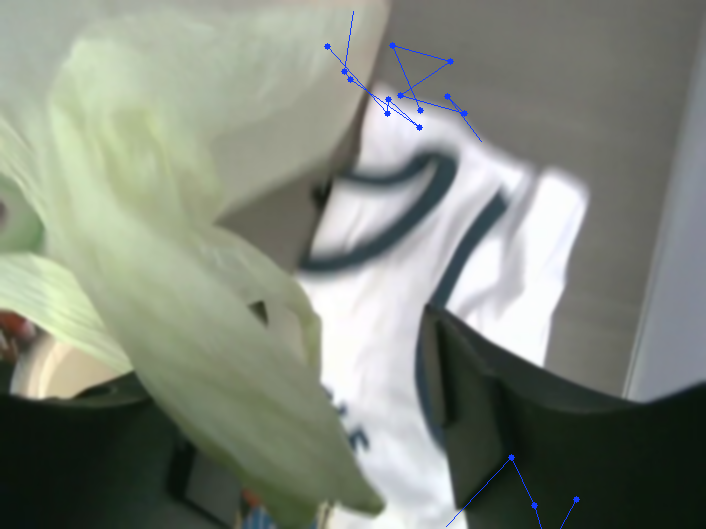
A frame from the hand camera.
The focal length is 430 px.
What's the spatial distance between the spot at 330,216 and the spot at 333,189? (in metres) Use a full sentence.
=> Going straight from the spot at 330,216 to the spot at 333,189 covers 0.020 meters.
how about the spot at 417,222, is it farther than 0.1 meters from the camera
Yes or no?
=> Yes.
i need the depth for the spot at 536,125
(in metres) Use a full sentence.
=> The depth of the spot at 536,125 is 0.354 meters.
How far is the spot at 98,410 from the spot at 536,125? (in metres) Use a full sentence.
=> Measured point to point, the spot at 98,410 and the spot at 536,125 are 0.375 meters apart.
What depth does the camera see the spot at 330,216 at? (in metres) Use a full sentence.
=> The distance from the camera to the spot at 330,216 comes out to 0.314 meters.
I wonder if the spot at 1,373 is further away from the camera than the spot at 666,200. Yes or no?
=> No.
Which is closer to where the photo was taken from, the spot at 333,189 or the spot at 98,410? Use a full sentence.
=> Out of the spot at 333,189 and the spot at 98,410, closest to the camera is the spot at 98,410.
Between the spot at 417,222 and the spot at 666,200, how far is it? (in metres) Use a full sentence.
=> The actual distance between the spot at 666,200 and the spot at 417,222 is close to 0.233 meters.
